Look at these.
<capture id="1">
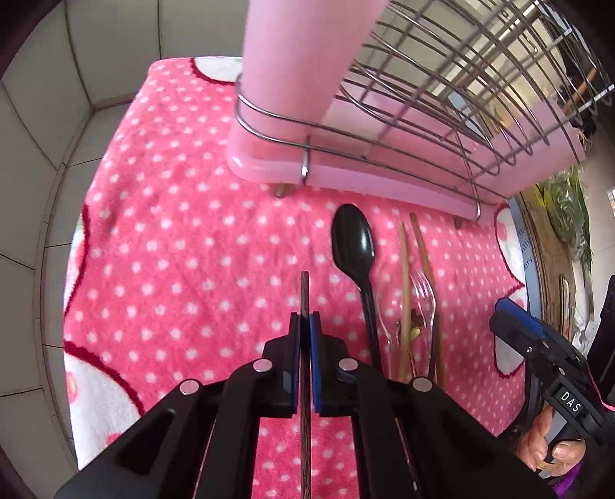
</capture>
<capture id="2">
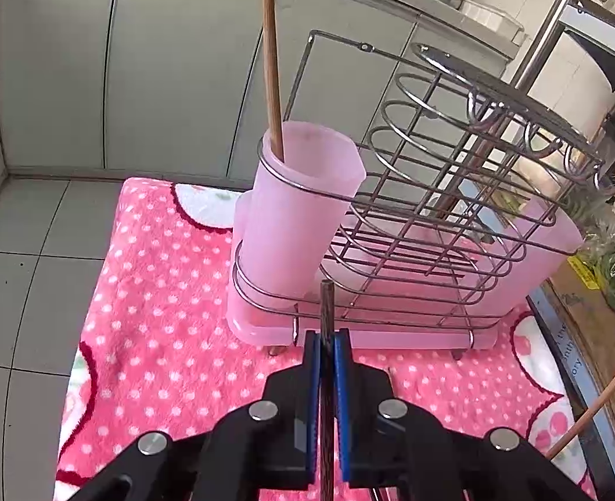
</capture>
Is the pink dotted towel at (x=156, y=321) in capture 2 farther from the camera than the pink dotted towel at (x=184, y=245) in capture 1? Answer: yes
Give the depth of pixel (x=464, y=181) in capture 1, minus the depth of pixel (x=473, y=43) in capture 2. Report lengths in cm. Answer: -70.9 cm
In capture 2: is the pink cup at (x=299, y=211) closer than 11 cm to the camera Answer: no
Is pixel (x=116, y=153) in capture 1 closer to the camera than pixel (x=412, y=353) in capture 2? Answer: yes
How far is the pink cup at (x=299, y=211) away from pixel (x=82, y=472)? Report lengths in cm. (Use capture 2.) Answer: around 22.2 cm
